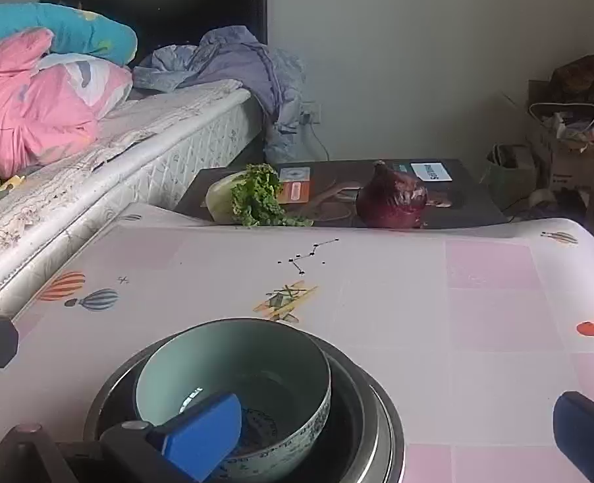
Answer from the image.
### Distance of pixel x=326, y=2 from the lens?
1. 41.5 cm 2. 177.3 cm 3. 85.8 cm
2

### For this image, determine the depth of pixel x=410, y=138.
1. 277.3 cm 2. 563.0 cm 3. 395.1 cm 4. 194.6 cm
4

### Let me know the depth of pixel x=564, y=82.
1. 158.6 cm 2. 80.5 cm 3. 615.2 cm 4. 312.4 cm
1

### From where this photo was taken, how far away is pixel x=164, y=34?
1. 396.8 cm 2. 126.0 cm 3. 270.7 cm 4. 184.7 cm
4

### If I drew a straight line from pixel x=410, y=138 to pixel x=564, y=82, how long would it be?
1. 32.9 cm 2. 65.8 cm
2

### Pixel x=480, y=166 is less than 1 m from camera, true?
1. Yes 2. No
2

